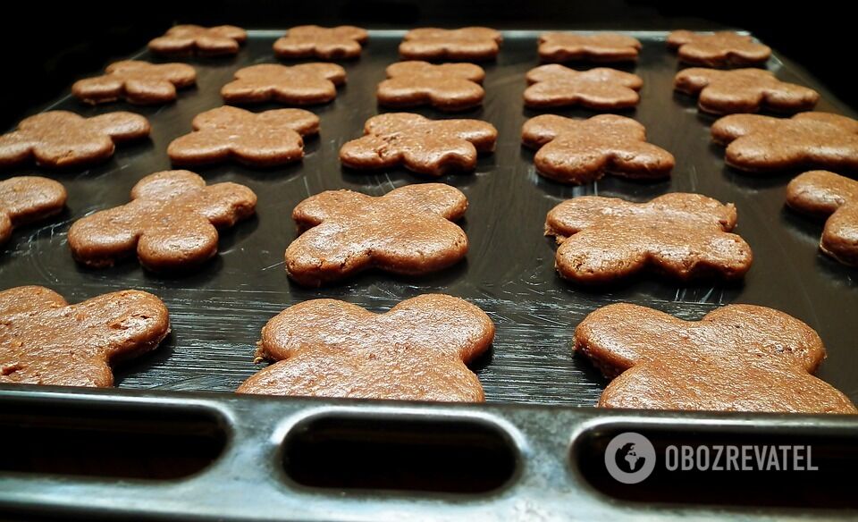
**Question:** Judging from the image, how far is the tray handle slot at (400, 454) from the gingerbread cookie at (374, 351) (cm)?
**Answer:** 5 cm

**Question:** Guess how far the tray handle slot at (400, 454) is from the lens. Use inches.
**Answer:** 9 in

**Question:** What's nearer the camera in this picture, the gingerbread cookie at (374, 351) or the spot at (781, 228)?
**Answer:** the gingerbread cookie at (374, 351)

